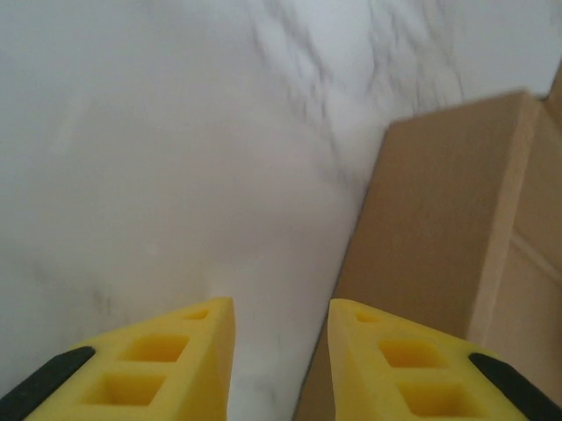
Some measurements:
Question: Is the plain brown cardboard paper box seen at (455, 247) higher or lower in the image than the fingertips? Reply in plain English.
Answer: The plain brown cardboard paper box seen at (455, 247) is higher in the image.

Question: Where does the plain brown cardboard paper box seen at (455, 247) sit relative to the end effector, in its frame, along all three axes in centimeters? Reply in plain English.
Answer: Move the gripper 5 centimetres to the right, 2 centimetres up and 1 centimetre forward.

